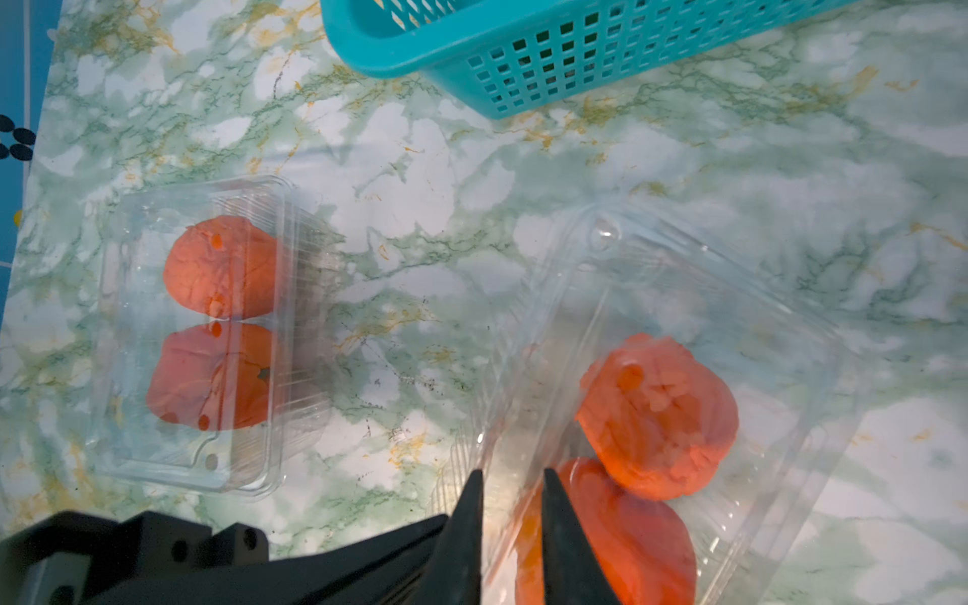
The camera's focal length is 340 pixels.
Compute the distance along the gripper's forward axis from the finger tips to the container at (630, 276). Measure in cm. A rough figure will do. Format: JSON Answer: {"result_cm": 13}
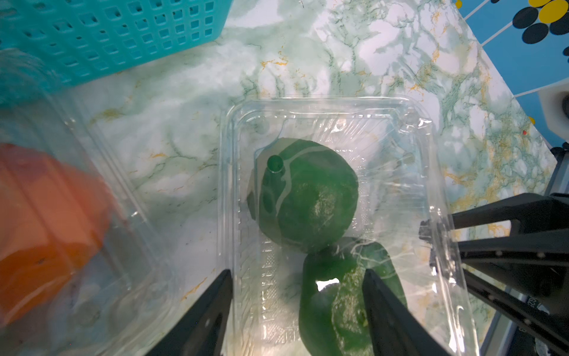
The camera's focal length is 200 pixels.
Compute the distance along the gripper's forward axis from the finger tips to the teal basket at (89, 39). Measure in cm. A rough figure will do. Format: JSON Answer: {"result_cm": 6}
